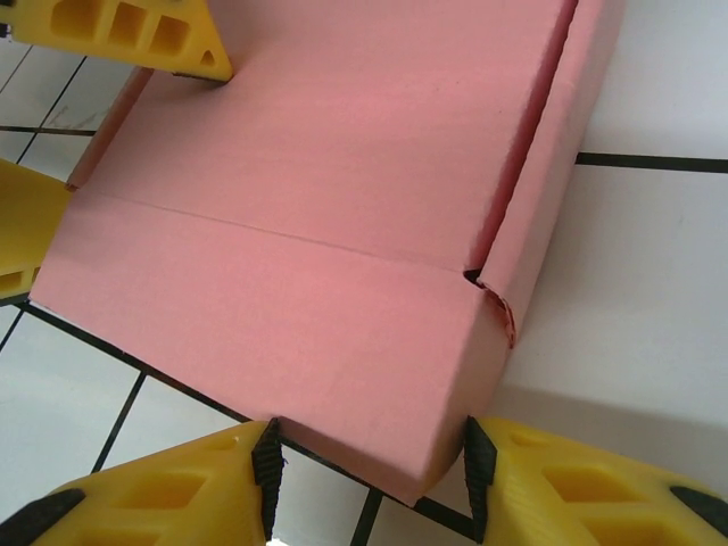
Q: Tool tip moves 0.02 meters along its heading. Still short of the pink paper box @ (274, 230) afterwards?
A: Yes
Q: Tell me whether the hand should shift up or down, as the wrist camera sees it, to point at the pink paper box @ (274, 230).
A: Up
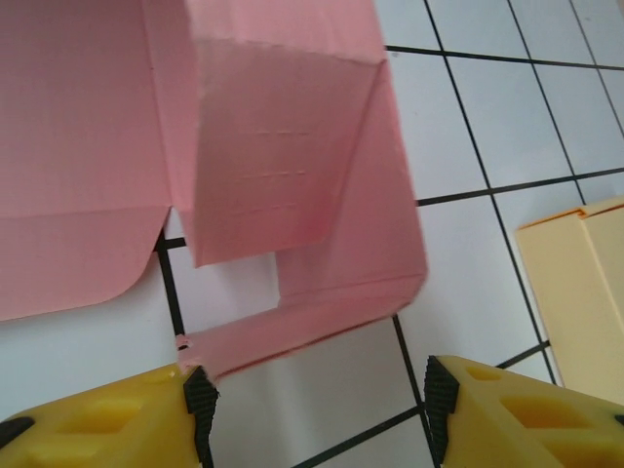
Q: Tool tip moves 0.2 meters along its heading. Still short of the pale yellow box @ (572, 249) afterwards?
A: No
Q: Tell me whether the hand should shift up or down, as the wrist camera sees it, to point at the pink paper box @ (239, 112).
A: Up
